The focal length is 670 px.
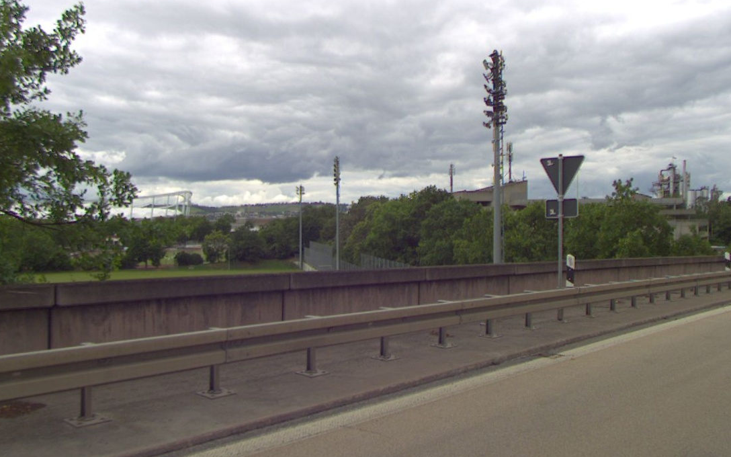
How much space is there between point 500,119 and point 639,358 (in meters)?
37.2

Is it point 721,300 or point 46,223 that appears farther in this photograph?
point 721,300

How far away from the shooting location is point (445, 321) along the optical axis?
8.71m

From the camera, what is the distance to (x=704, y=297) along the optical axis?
1803cm

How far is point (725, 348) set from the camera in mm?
10147

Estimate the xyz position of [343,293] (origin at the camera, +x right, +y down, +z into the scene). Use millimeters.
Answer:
(-315, 867, 9208)

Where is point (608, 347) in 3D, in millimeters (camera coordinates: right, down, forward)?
(3533, 1669, 10013)

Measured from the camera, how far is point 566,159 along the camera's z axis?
12559mm

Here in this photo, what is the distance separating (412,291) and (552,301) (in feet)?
8.13

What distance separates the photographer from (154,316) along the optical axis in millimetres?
6858

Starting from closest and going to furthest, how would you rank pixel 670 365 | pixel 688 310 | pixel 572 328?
1. pixel 670 365
2. pixel 572 328
3. pixel 688 310

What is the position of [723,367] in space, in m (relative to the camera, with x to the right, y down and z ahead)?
(4.39, 1.65, 8.55)

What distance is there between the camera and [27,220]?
24.9 feet

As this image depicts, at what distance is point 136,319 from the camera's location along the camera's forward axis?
6.67m

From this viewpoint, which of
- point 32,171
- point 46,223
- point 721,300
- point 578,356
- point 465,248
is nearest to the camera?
point 32,171

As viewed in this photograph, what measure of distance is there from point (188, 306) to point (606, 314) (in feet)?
30.1

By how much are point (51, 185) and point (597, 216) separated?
4485cm

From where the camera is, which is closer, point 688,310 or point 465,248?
point 688,310

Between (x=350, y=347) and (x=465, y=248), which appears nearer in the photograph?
(x=350, y=347)

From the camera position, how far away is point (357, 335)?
732cm

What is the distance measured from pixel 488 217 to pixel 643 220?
40.2 ft

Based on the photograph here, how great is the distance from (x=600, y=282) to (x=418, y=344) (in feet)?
20.7

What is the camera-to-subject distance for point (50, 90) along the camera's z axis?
8240 millimetres
